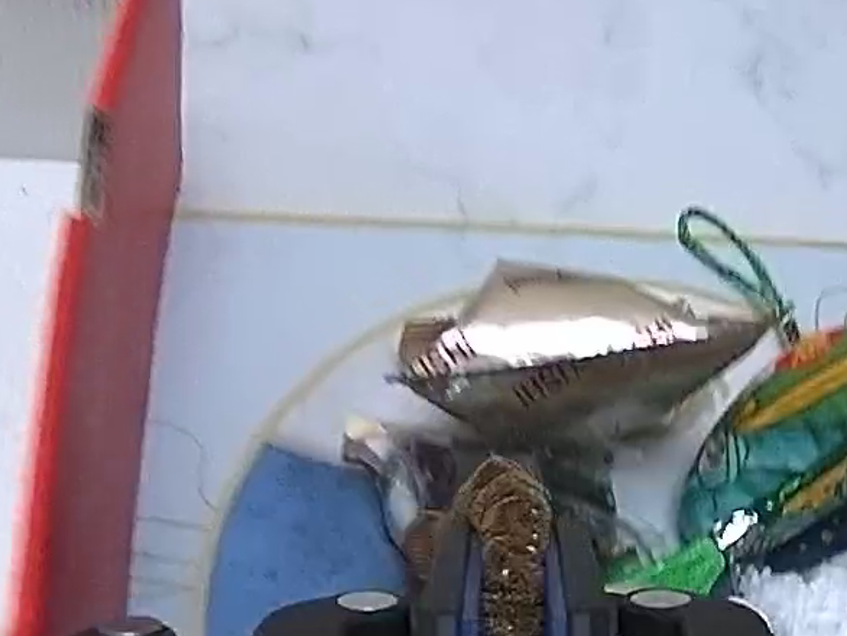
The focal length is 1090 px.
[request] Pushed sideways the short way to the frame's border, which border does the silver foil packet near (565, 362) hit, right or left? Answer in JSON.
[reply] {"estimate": "right"}
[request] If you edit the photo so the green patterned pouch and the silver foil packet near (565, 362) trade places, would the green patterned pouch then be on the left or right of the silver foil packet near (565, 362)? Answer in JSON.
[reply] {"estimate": "left"}
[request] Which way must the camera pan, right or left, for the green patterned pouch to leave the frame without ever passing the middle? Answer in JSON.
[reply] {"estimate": "left"}
